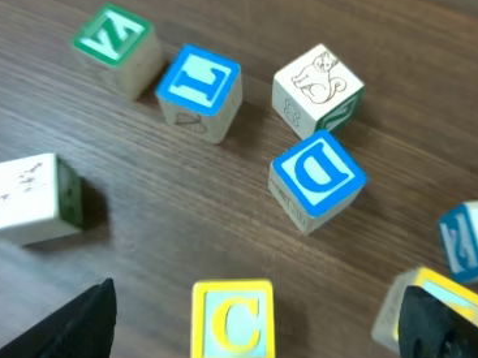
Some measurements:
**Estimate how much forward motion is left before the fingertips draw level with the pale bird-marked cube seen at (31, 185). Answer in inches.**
About 3.1 in.

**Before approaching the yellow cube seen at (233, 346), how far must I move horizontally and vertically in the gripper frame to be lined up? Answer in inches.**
Left 0.3 in; down 2.2 in.

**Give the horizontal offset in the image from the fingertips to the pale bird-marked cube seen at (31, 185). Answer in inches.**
Left 3.6 in.

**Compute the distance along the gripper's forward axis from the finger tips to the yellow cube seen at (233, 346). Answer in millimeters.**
About 36 mm.

